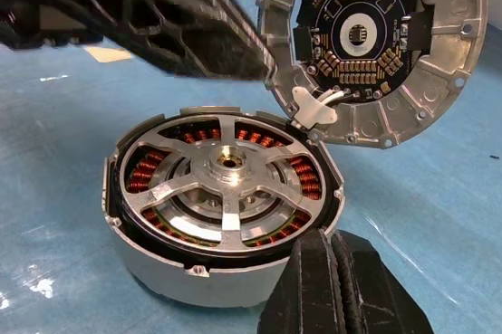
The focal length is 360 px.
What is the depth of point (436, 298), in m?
0.16
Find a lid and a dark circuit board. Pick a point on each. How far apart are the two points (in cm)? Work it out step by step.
Lid: at (373, 62), depth ≈ 14.7 cm
Dark circuit board: at (351, 44), depth ≈ 14.9 cm
Offset in the image plane ≈ 1.2 cm
Depth offset = 14.9 - 14.7 = 0.2 cm
Straight-line distance = √(offset in the image plane² + depth offset²) = √(1.2² + 0.2²) = 1.2 cm
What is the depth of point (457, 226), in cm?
20.5
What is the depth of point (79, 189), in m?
0.17
